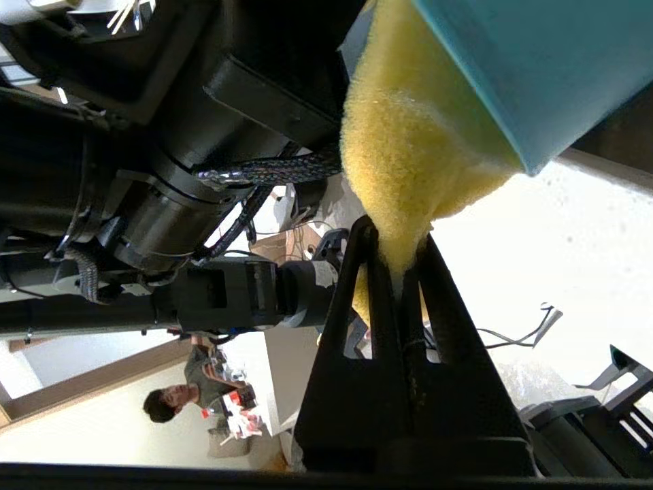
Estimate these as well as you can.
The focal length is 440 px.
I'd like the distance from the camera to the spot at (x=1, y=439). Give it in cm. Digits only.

375.7

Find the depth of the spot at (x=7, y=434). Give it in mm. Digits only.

3777

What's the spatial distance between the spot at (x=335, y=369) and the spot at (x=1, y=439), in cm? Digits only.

484.0

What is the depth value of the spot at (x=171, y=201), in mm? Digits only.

168

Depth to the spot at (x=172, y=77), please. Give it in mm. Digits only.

139

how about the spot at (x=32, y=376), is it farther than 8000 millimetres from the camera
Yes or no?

No.

